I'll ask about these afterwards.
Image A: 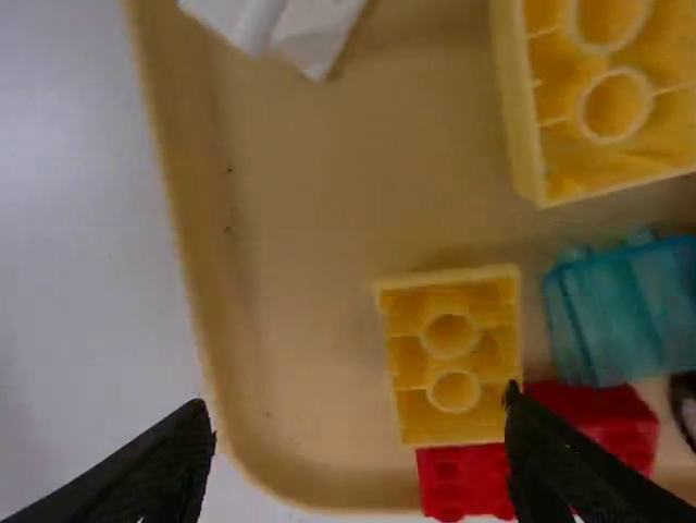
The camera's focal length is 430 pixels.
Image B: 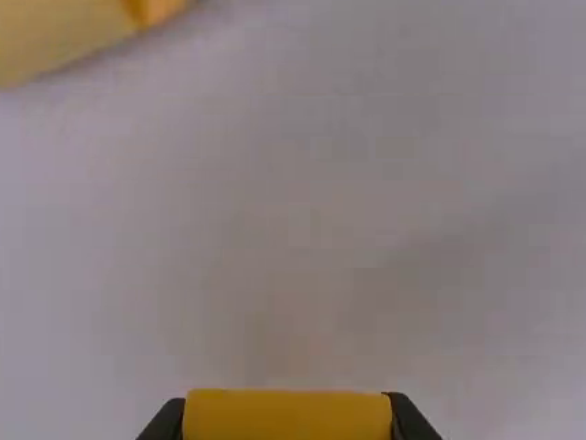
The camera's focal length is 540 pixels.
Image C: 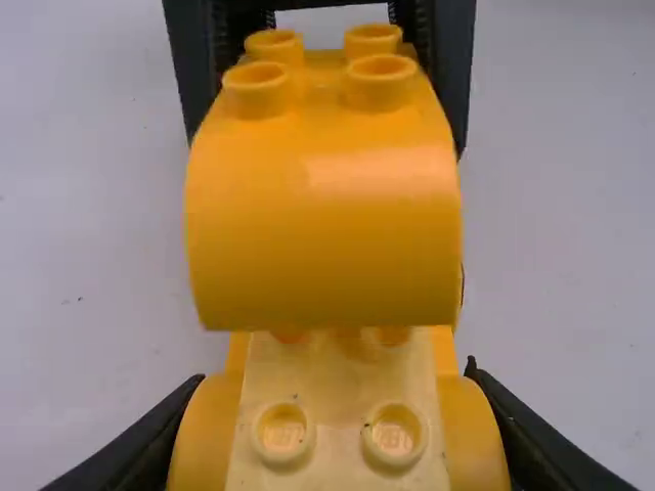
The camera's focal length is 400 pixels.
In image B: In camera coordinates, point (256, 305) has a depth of 4.9 in.
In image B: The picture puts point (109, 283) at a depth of 4.8 in.
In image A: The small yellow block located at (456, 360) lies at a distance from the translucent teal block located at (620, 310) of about 1.7 in.
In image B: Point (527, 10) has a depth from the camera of 3.7 in.
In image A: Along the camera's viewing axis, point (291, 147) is 4.3 in out.
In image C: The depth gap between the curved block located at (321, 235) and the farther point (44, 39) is 7.5 in.
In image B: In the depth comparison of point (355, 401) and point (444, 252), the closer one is point (355, 401).
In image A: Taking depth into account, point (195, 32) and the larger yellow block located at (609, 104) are 3.6 in apart.
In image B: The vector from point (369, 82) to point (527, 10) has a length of 1.2 in.
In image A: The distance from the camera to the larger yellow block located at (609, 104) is 3.2 in.
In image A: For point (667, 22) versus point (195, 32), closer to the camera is point (667, 22).
